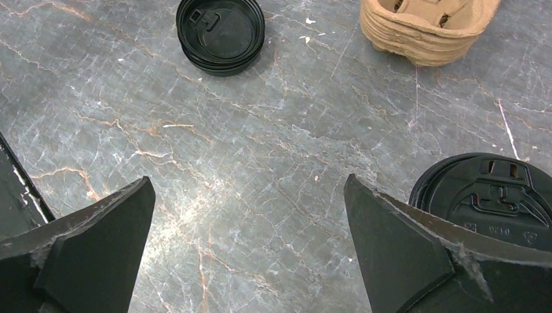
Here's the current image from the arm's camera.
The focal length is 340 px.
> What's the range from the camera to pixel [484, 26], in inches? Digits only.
11.1
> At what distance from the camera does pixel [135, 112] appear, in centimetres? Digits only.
36.9
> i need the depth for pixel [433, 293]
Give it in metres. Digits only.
0.082
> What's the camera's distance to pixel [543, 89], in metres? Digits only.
0.349
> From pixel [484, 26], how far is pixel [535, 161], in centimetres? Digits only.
14.0
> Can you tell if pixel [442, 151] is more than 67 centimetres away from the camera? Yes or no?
No.
